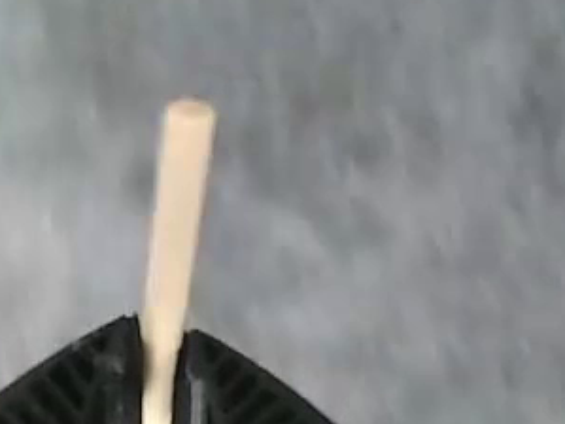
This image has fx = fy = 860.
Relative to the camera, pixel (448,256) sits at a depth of 0.150 m.
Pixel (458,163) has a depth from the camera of 0.143 m.
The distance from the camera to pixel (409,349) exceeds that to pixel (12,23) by 0.026 m.
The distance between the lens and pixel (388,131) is 0.141 m.
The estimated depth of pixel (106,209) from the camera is 0.146 m.
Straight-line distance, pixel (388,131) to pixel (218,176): 0.029 m.
